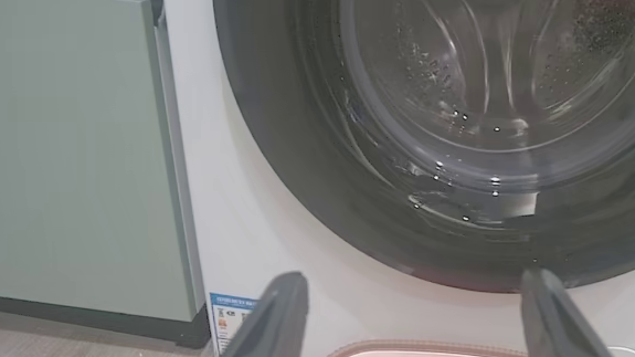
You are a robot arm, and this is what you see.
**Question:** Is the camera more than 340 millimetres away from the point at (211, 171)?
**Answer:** yes

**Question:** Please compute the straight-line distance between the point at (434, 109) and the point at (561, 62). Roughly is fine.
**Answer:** Straight line: 129 millimetres.

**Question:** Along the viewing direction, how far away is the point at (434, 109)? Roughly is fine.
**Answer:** Close to 541 millimetres.

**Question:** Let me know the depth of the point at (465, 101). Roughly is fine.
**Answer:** I'd estimate 532 millimetres.

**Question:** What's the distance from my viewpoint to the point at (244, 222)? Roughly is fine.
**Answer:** Somewhere near 611 millimetres.

